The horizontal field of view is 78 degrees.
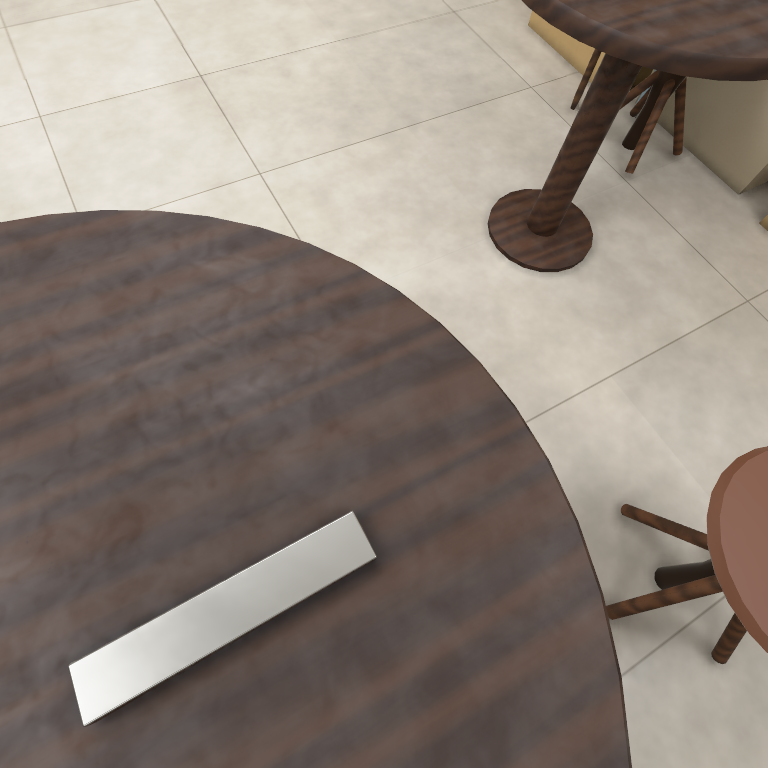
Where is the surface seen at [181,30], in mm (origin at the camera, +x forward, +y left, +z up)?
(2002, 852, 1487)

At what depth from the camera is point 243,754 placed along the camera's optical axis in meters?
0.35

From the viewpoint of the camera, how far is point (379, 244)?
61.80 inches

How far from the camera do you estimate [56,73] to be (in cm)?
183.5

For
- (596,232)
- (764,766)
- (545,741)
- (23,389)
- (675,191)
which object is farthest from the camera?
(675,191)

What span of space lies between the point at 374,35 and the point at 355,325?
2.13m

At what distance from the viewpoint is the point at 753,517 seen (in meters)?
0.78

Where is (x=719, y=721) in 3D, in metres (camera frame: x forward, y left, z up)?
(1.047, -0.738, -0.743)

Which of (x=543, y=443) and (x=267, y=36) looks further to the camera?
(x=267, y=36)

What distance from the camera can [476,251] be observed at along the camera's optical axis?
1583 mm

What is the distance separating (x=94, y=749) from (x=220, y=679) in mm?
95

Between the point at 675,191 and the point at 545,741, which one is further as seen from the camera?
the point at 675,191

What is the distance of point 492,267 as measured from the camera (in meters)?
1.56

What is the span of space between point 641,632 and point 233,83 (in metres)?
2.26

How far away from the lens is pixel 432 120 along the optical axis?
6.083 ft

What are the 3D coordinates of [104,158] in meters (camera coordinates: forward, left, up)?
(1.659, 0.974, 0.786)

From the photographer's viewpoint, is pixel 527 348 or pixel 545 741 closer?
pixel 545 741

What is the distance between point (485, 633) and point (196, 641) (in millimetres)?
231

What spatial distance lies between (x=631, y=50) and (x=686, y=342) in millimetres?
951

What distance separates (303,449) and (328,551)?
0.329ft

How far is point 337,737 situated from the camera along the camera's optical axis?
1.182 feet

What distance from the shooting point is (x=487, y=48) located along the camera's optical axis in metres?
2.08

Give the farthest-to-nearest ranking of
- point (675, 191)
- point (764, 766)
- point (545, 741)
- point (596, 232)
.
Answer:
point (675, 191) > point (596, 232) > point (764, 766) > point (545, 741)
